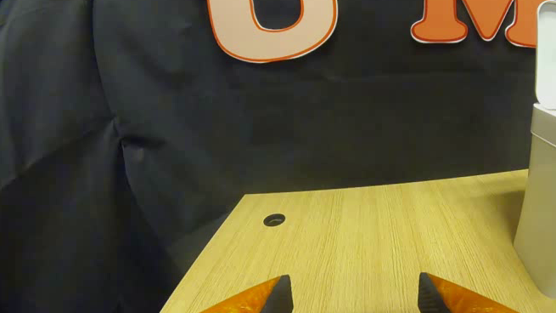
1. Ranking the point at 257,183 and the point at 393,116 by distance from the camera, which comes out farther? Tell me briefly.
It would be the point at 257,183.
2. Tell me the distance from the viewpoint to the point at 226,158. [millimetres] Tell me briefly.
About 653 mm from the camera.
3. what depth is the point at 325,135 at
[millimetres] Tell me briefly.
It's roughly 577 mm from the lens.
